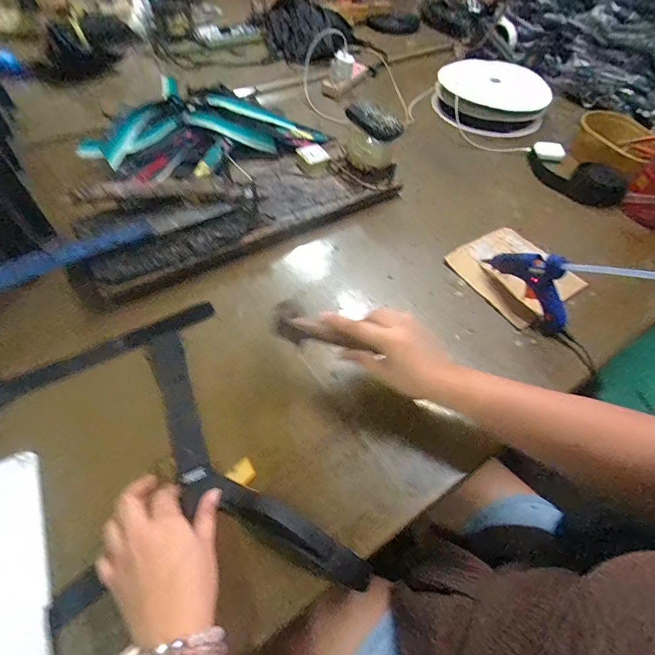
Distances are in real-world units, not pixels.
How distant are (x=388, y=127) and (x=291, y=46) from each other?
0.694m

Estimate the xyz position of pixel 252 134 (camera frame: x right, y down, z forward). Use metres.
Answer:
(-0.148, -0.377, 0.724)

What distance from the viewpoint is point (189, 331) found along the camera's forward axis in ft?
1.612

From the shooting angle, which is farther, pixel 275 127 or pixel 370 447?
pixel 275 127

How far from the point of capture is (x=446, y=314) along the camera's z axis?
52.3cm

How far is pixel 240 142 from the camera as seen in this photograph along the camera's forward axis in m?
0.711

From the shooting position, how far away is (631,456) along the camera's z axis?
313mm

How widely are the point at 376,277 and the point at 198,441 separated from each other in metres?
0.334

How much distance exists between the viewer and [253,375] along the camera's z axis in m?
0.465

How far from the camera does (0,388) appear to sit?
428mm

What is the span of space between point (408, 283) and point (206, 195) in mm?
323

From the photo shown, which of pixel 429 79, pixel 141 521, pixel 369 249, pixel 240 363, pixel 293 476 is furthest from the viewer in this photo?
pixel 429 79

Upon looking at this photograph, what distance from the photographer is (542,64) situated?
3.190ft

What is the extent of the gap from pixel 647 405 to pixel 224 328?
38.55 inches

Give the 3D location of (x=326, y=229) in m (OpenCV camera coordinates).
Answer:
(-0.001, -0.156, 0.593)

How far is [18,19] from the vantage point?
3.739 feet

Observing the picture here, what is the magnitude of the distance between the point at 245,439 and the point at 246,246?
280mm

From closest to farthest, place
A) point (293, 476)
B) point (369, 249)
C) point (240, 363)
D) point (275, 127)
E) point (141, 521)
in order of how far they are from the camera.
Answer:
point (141, 521) → point (293, 476) → point (240, 363) → point (369, 249) → point (275, 127)

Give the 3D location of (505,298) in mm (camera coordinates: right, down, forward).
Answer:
(266, -43, 553)

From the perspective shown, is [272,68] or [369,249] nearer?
[369,249]

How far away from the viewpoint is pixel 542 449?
34.8 centimetres

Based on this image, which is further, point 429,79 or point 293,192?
point 429,79

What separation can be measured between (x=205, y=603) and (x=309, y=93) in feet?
3.232
